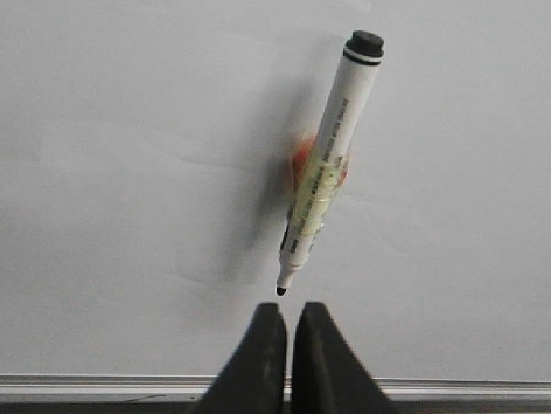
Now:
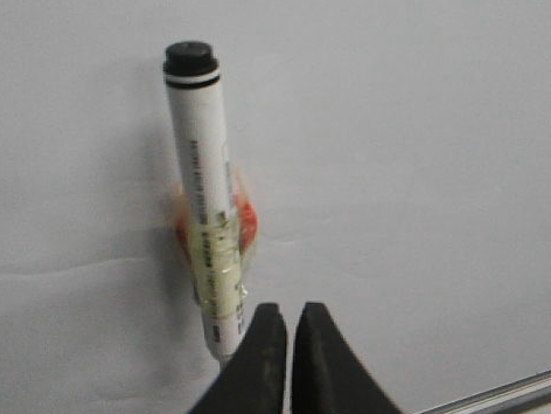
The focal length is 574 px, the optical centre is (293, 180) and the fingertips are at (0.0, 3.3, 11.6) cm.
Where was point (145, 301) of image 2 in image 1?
[244, 208]
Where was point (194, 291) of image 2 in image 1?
[288, 210]
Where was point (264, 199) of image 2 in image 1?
[355, 163]
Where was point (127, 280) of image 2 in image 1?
[241, 187]
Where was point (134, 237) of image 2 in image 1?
[259, 158]
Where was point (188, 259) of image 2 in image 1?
[295, 185]
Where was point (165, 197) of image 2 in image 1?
[291, 136]
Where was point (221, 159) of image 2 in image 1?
[355, 120]
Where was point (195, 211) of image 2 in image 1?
[323, 150]
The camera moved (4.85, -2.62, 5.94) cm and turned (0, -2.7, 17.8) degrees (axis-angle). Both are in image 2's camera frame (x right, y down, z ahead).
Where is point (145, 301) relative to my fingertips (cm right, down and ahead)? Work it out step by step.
Match in image 1: (244, 208)
Lens distortion: small
Without the rotation = (244, 208) rotated by (0, 2.7, -17.8) degrees = (282, 217)
Parallax in x = 282 − 145 = 137 px
Pixels from centre = 282 − 293 = -11 px
Depth = (focal length × move right − pixels from centre × move ahead) / parallax = (574 × 4.85 − (-11) × 5.94) / 137 = (2783.9 − (-65.34)) / 137 = 2849.24 / 137 = 20.8 cm
Right of the camera = (x − centre x) × depth / focal length = (145 − 293) × 20.8 / 574 = -5.4 cm
Down from the camera = (y − centre y) × depth / focal length = (301 − 180) × 20.8 / 574 = 4.4 cm
Offset = (right, down, depth) − fingertips = (-5.4, 4.4, 20.8) − (0.0, 3.3, 11.6) = (-5.4, 1.1, 9.2) cm
Would the fingertips close on that exact spot? no
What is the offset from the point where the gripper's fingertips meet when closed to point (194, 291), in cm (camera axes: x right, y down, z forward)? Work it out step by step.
Match in image 1: (288, 210)
Lens distortion: small
Without the rotation = (288, 210) rotated by (0, 2.7, -17.8) degrees = (324, 206)
Parallax in x = 324 − 194 = 130 px
Pixels from centre = 324 − 293 = 31 px
Depth = (focal length × move right − pixels from centre × move ahead) / parallax = (574 × 4.85 − 31 × 5.94) / 130 = (2783.9 − 184.14) / 130 = 2599.76 / 130 = 20.0 cm
Right of the camera = (x − centre x) × depth / focal length = (194 − 293) × 20.0 / 574 = -3.4 cm
Down from the camera = (y − centre y) × depth / focal length = (291 − 180) × 20.0 / 574 = 3.9 cm
Offset = (right, down, depth) − fingertips = (-3.4, 3.9, 20.0) − (0.0, 3.3, 11.6) = (-3.4, 0.6, 8.4) cm
Would the fingertips close on that exact spot? no
